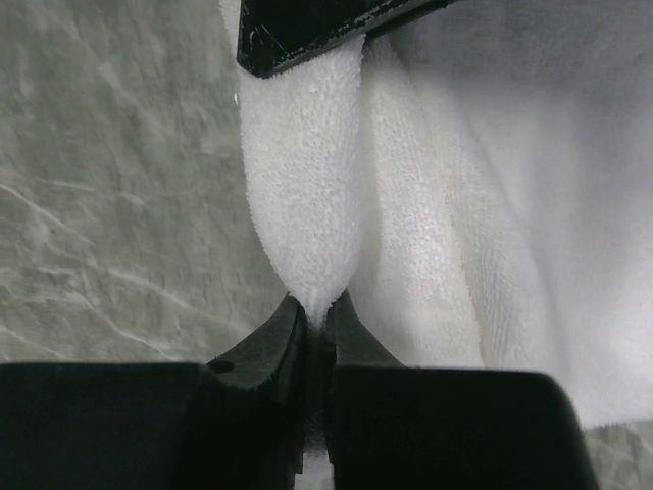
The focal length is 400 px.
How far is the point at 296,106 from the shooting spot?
128mm

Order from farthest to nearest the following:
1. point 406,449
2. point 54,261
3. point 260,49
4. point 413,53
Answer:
point 54,261 > point 413,53 > point 260,49 > point 406,449

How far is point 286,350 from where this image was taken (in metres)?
0.085

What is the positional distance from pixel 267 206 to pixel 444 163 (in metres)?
0.068

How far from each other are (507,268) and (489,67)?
0.246 ft

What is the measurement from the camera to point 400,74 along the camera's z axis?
143 millimetres

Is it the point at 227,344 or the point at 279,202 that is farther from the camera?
the point at 227,344

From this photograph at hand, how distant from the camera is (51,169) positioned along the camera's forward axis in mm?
178

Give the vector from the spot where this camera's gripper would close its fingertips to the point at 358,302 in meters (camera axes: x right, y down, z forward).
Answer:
(0.014, 0.004, 0.001)

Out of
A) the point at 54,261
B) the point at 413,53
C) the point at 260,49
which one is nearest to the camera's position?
the point at 260,49

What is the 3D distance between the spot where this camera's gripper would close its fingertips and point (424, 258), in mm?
41

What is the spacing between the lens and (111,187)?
0.176m

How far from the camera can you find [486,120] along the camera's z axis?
0.152m

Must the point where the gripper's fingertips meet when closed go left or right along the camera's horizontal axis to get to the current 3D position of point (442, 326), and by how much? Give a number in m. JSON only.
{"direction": "right", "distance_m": 0.046}

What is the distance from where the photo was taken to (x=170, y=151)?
170 mm

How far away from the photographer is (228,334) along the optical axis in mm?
185

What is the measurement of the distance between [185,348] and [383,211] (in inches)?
4.55

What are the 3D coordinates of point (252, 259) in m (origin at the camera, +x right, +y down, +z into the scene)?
(-0.036, 0.007, 0.175)

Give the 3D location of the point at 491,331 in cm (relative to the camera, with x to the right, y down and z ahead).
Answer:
(5.9, 3.3, 15.0)

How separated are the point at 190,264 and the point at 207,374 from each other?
151 millimetres

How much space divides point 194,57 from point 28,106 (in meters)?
0.080

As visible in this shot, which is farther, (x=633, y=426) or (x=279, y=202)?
(x=633, y=426)

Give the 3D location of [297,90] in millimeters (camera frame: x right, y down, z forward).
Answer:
(-12, -49, 128)

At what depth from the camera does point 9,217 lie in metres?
0.186

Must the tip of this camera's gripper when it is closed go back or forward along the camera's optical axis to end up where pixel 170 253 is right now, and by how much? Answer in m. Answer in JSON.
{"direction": "forward", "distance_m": 0.030}

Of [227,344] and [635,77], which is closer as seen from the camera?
[635,77]

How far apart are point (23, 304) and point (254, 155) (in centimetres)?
15.2
